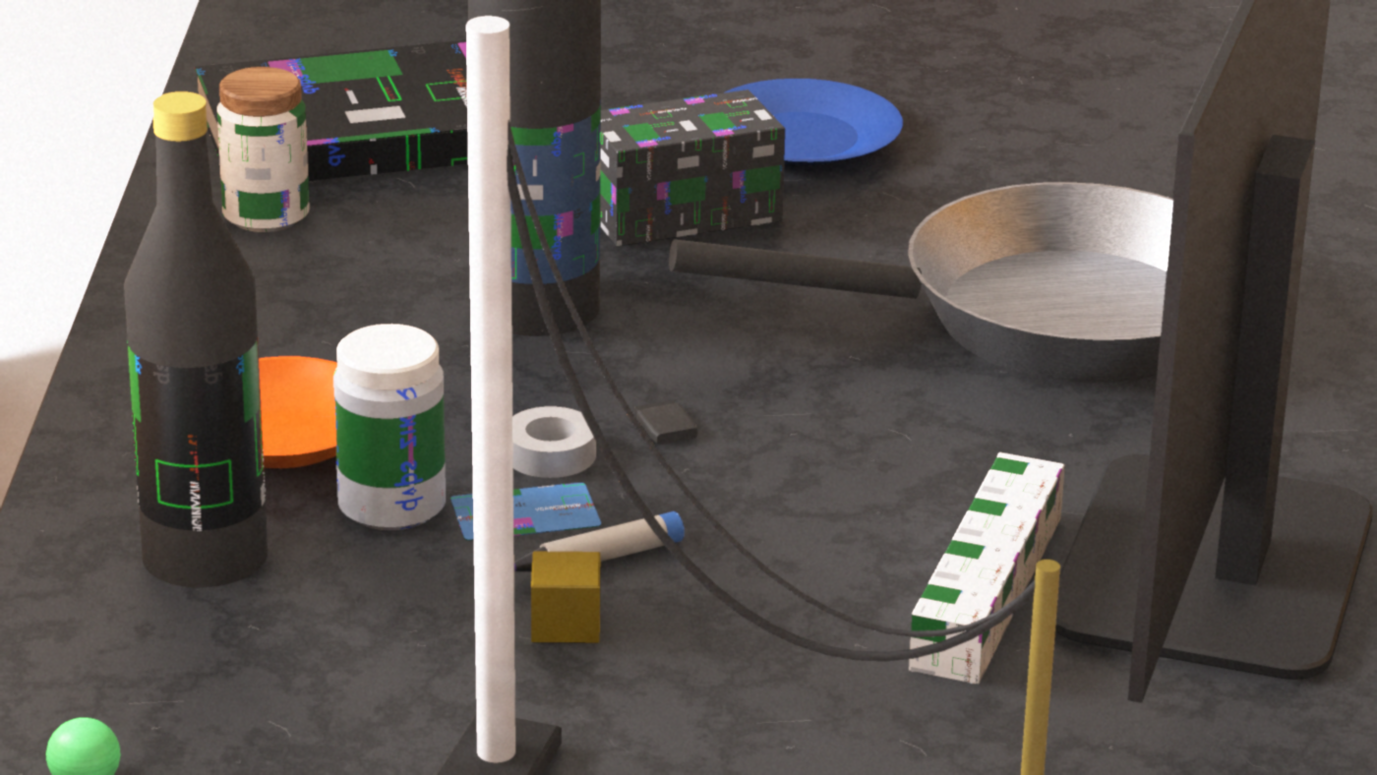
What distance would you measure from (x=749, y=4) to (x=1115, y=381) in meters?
0.684

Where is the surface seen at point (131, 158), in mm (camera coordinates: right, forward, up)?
(-643, 4123, 264)

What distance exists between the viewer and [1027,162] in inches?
105.88

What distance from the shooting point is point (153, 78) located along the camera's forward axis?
4.324 metres

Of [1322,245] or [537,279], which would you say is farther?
[1322,245]

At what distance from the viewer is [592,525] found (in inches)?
87.15

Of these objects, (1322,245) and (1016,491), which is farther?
(1322,245)

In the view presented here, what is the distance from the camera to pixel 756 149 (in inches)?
100.73

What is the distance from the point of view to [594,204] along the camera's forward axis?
7.920 ft

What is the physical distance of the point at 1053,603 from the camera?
71.48 inches

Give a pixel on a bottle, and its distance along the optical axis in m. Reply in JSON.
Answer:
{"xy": [194, 372], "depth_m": 2.074}

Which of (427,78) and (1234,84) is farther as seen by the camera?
(427,78)

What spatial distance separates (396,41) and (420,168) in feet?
0.789

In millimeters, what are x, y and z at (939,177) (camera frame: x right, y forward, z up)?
(187, 2664, 156)

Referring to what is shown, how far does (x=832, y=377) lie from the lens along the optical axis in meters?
2.389

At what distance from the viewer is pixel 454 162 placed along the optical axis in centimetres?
266.8

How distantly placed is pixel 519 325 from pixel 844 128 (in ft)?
1.345

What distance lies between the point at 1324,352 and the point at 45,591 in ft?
2.887

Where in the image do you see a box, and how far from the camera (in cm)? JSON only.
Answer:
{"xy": [689, 167], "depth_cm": 254.5}
